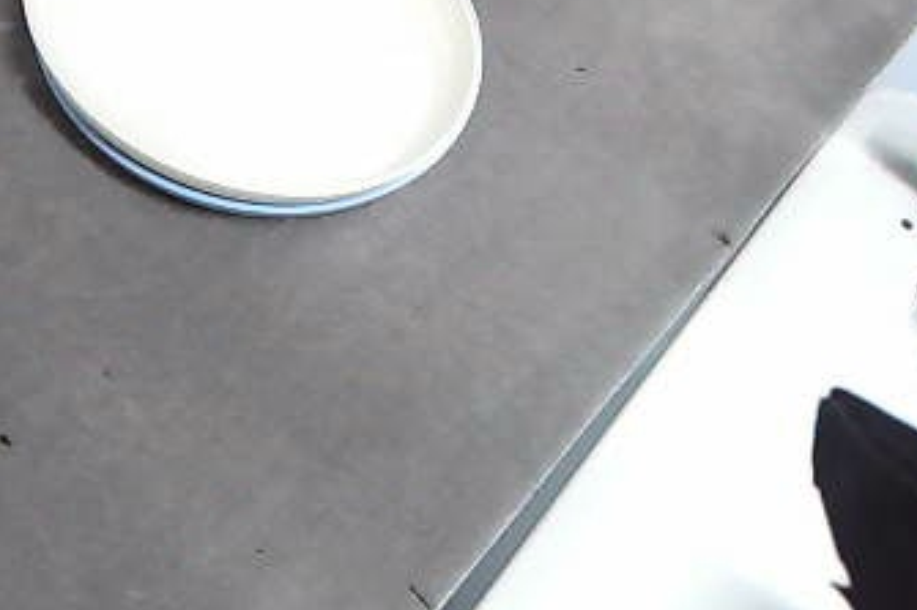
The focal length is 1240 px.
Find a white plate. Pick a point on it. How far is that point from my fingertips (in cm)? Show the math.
Where the fingertips would meet: pixel (369, 430), depth: about 12.3 cm
White plate: pixel (253, 23), depth: about 56.6 cm
Ahead = object depth - fingertip depth = 56.6 - 12.3 = 44.3 cm
Right of the fingertips: about -5.0 cm
Down from the fingertips: about -8.0 cm
Straight-line distance = sqrt(ahead^2 + right^2 + down^2) = sqrt(44.3^2 + (-5.0)^2 + (-8.0)^2) = 45.3 cm
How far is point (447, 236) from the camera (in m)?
0.537
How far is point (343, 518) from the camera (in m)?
0.458
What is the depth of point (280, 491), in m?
0.459
